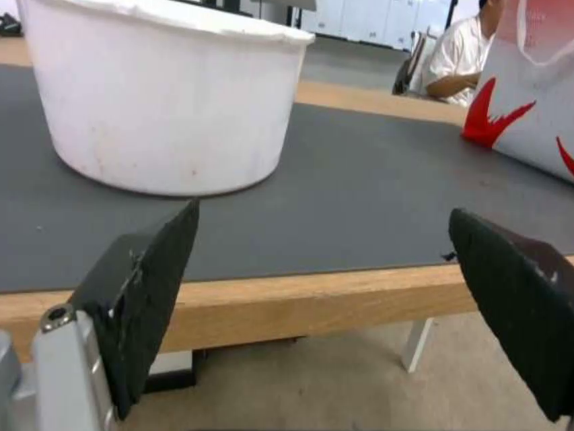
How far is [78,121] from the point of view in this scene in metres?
0.232

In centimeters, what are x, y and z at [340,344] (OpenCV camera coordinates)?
(21.6, 38.7, 129.8)

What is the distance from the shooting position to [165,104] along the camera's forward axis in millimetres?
227

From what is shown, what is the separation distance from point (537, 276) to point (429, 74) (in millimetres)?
2222

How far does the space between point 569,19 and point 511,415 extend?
1157 mm

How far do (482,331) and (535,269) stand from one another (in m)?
1.685

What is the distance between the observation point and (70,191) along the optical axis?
0.797ft

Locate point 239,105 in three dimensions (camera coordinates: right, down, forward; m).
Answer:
(-0.036, -0.062, 0.247)

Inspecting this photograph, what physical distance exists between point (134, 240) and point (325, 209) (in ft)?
0.667

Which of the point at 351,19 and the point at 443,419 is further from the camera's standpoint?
the point at 351,19

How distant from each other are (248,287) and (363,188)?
176 millimetres

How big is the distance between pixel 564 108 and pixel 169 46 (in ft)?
1.689

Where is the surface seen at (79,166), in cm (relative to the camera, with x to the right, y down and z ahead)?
(-15.7, -2.8, 25.1)

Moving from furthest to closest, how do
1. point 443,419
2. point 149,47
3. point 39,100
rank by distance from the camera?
point 443,419, point 39,100, point 149,47

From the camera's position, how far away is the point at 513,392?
4.104 ft

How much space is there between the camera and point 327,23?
2.824m

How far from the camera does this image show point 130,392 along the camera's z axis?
0.082 m

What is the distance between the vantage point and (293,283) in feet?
0.687

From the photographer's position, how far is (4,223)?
20.3 cm

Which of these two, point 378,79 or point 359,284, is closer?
point 359,284

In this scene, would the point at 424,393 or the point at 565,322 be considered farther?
the point at 424,393

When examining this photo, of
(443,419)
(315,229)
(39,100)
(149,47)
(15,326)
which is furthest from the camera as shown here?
(443,419)

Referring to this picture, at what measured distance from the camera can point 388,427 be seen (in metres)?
1.061
